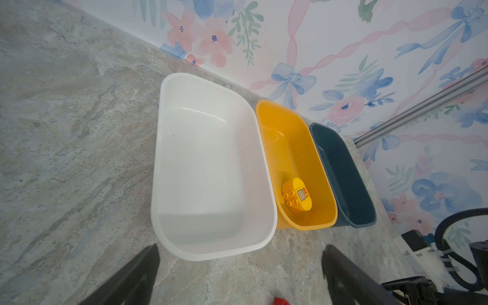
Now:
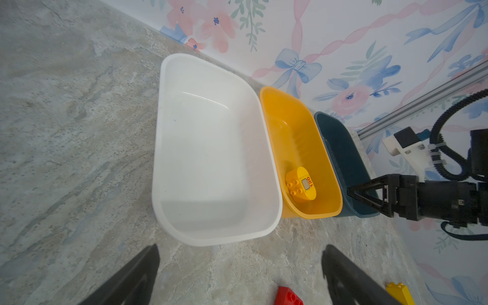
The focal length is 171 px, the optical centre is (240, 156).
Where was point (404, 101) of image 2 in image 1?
[398, 110]
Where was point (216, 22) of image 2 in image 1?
[214, 39]
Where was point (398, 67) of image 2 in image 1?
[390, 79]
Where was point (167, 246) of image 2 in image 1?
[165, 260]
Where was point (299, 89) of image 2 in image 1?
[295, 100]
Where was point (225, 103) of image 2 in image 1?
[222, 117]
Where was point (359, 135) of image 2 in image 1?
[355, 143]
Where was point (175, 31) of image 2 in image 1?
[175, 48]
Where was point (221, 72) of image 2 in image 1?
[218, 89]
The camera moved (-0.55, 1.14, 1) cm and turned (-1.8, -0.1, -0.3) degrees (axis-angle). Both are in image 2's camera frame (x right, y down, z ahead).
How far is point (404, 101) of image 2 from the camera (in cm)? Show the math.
Match in image 1: (398, 110)
Lens distortion: small
Corrected for the turn = (398, 110) rotated by (1.8, 0.1, 0.3) degrees = (400, 105)
Parallax in x = 400 - 404 = -4 px, too small to triangulate
Depth ≈ 63.2 cm
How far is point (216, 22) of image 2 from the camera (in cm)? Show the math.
Match in image 1: (214, 39)
Lens distortion: small, but non-square pixels can throw off triangulation
Depth ≈ 36.0 cm
